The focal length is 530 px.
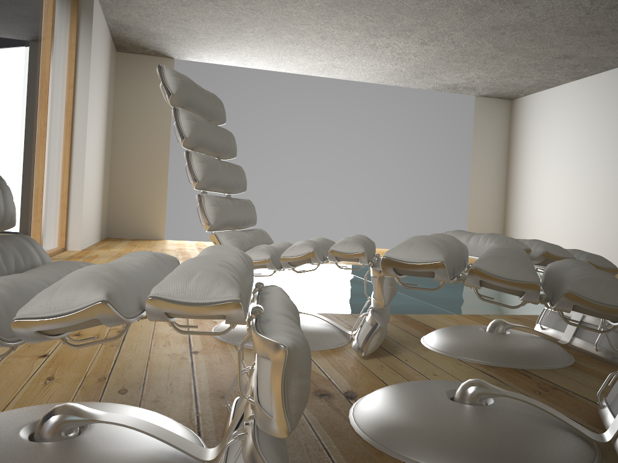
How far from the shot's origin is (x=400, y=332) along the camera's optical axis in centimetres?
222

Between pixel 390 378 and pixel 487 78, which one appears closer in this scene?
pixel 390 378

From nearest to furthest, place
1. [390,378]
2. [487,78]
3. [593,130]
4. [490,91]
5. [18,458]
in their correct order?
[18,458]
[390,378]
[593,130]
[487,78]
[490,91]

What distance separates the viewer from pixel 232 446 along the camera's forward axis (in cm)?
91

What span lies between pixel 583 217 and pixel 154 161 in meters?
5.67

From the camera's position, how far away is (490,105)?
8423mm

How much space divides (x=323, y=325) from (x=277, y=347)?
4.41 ft

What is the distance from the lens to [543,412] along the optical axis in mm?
1209

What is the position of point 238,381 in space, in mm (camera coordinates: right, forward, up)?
(-104, 792, -247)

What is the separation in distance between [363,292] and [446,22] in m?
3.30

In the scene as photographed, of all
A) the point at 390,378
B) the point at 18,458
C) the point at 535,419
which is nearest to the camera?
the point at 18,458

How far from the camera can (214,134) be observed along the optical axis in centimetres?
208

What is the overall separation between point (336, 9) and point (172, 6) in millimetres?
1637

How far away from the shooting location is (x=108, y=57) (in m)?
6.28

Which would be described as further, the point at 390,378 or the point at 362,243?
the point at 362,243

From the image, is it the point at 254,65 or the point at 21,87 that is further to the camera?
the point at 254,65

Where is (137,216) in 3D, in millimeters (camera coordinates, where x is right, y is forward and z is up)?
(-2279, 7124, -17)

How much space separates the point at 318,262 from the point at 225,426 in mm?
834

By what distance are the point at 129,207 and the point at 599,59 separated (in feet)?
19.9

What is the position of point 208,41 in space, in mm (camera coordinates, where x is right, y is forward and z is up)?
(-1200, 6389, 2075)

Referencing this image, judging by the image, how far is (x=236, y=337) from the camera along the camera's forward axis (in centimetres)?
188

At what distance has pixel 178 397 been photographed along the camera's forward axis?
1320mm

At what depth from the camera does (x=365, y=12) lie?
204 inches
